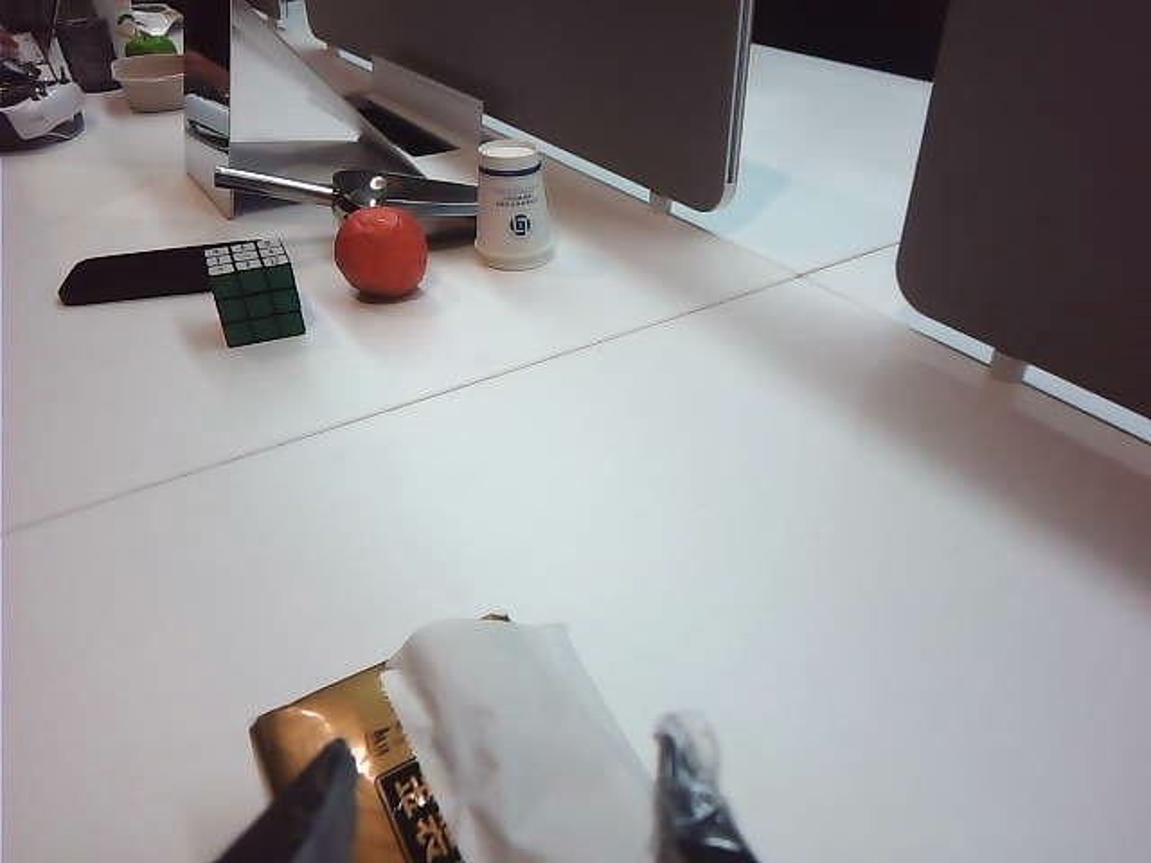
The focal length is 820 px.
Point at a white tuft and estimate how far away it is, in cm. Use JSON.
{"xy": [513, 730], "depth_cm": 26.2}
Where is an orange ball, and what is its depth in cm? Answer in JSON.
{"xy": [382, 252], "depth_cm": 65.2}
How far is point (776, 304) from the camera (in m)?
0.676
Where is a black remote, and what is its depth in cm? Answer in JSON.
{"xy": [135, 274], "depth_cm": 71.2}
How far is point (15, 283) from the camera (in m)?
0.717
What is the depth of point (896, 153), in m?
1.012
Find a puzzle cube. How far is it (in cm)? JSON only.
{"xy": [259, 292], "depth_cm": 60.7}
